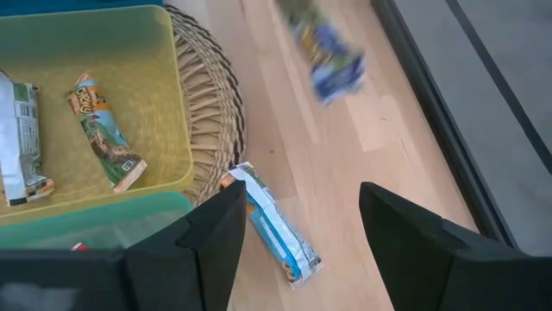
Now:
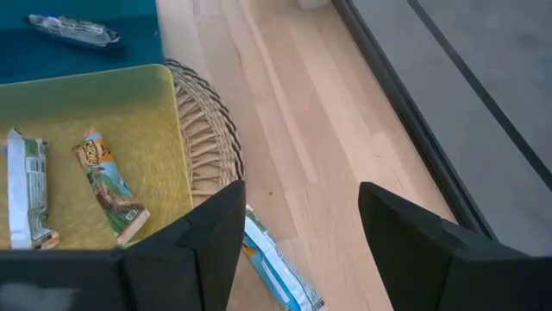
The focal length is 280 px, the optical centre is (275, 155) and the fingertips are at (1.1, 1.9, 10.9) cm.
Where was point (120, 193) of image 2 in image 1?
[116, 143]
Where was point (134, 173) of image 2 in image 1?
[131, 123]
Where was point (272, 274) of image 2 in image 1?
[270, 230]
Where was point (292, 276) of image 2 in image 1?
[291, 233]
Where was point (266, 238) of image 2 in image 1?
[266, 195]
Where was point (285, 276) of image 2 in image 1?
[284, 233]
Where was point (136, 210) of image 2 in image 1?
[133, 161]
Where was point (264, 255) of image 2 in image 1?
[263, 211]
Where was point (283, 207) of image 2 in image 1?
[284, 166]
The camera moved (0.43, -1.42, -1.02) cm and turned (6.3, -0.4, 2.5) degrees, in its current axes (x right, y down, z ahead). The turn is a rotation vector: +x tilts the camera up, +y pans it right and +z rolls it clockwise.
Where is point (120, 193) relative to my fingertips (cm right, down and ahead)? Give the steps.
In image 1: (116, 143)
Lens distortion: small, but the parallax is too slight for a reliable depth
Estimated depth: about 28.3 cm
Right of the camera: about -15.9 cm
Down from the camera: about 4.0 cm
From the fingertips = (right, down, depth) - fingertips = (-15.9, 4.0, 28.3) - (1.1, 1.9, 10.9) = (-17.0, 2.1, 17.4) cm
Is that point where the fingertips would close? no
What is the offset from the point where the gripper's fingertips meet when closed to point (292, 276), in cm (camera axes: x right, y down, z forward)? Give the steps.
In image 1: (291, 233)
Lens distortion: small
Without the rotation = (291, 233) rotated by (-6.3, 0.4, -2.5) degrees = (298, 267)
Parallax in y = 267 - 276 = -9 px, too small to triangulate
Estimated depth: about 27.7 cm
Right of the camera = (x - centre x) * depth / focal length = (292 - 275) * 27.7 / 280 = 1.7 cm
Down from the camera = (y - centre y) * depth / focal length = (276 - 155) * 27.7 / 280 = 12.0 cm
From the fingertips = (right, down, depth) - fingertips = (1.7, 12.0, 27.7) - (1.1, 1.9, 10.9) = (0.6, 10.1, 16.8) cm
Is that point where the fingertips would close? no
